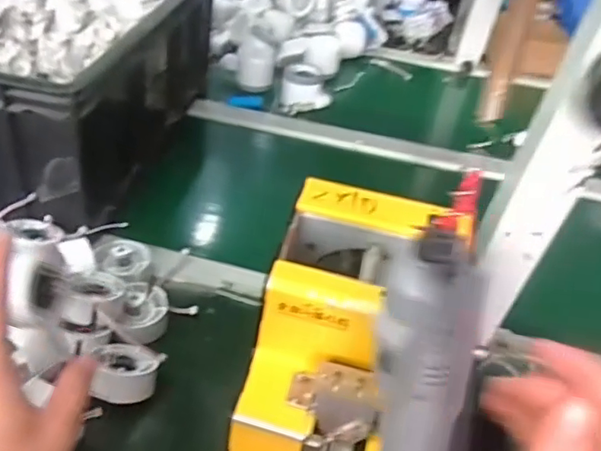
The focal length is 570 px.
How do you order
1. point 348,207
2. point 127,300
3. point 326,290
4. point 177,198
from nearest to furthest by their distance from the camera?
point 326,290 → point 348,207 → point 127,300 → point 177,198

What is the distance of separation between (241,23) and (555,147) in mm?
729

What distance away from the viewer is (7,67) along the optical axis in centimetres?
68.0

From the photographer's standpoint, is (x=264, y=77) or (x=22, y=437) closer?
(x=22, y=437)

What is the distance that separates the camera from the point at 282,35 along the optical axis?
3.405 feet

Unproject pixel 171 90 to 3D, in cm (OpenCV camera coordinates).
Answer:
(-17.2, -17.7, 75.4)

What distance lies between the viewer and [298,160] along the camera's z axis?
102.8 cm

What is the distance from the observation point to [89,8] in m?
0.749

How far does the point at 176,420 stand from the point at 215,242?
21.66 inches

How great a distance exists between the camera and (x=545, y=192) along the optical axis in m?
0.426

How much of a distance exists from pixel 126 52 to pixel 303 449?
1.367 ft

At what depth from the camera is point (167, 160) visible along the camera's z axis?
813mm

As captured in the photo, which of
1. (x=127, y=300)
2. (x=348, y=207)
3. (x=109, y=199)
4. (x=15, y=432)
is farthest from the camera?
(x=109, y=199)

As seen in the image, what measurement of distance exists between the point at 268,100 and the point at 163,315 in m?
0.483

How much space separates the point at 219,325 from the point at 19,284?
0.191 m

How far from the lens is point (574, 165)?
0.410 m

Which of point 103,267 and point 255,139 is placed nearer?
point 103,267

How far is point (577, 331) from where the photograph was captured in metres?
1.119

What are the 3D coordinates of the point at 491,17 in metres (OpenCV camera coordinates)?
(0.309, -0.342, 1.036)

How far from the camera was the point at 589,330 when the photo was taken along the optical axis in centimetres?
110.9

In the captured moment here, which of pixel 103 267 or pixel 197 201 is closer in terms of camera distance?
pixel 103 267

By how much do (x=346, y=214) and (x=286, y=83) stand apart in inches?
19.84

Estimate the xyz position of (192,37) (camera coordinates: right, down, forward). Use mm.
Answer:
(-149, -252, 784)
